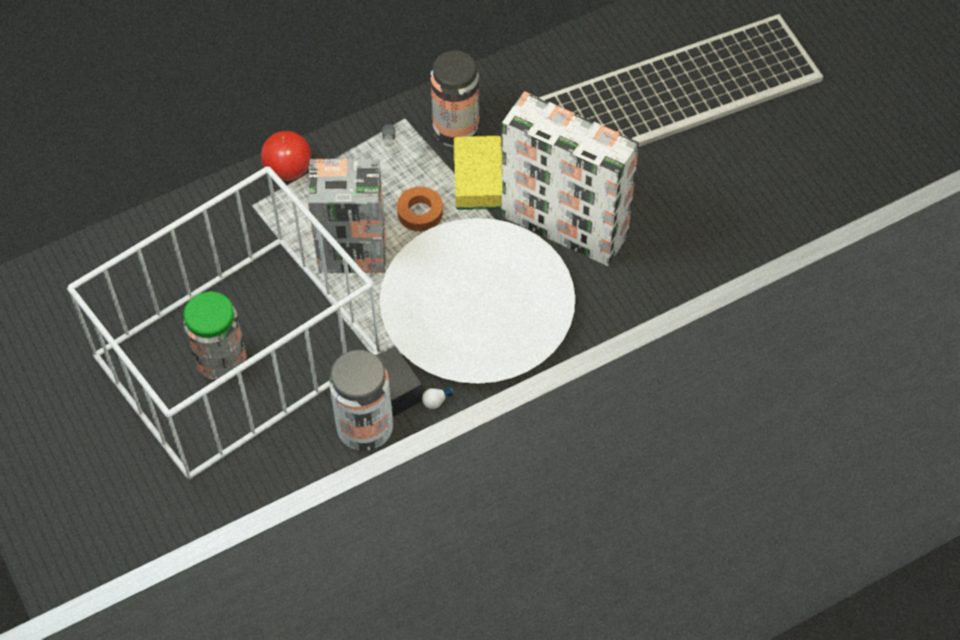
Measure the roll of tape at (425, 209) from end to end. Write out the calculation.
True span ≈ 6.2 cm
Edges: (397, 209), (442, 209)
Span in the image = 442 - 397 = 45 px
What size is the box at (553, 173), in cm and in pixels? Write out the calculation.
True span ≈ 18.4 cm
Edges: (502, 150), (630, 207)
Span in the image = √((630 - 502)² + (207 - 150)²) = 140 px
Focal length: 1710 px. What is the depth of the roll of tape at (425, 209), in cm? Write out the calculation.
Distance from the camera = focal length · true span / span in the image = 1710 · 6.2 / 45 = 235.6 cm
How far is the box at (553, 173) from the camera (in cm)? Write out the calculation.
Distance from the camera = focal length · true span / span in the image = 1710 · 18.4 / 140 = 224.7 cm
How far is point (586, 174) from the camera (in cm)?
216.3
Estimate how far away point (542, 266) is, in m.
2.29
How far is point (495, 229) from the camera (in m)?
2.31
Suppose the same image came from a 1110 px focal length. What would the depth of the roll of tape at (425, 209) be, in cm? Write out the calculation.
Distance from the camera = focal length · true span / span in the image = 1110 · 6.2 / 45 = 152.9 cm
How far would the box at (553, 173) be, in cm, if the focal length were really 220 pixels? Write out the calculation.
Distance from the camera = focal length · true span / span in the image = 220 · 18.4 / 140 = 28.9 cm
